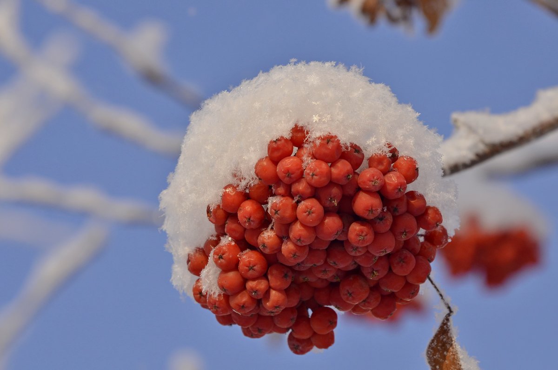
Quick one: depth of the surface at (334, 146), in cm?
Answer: 23.7 centimeters.
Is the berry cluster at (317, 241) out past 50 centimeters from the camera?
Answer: Nope.
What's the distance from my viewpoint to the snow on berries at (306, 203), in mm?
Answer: 238 millimeters.
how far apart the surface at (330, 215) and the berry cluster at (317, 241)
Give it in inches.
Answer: 0.4 inches.
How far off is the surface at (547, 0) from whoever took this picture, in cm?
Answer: 35.1 centimeters.
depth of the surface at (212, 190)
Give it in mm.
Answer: 257 millimeters.
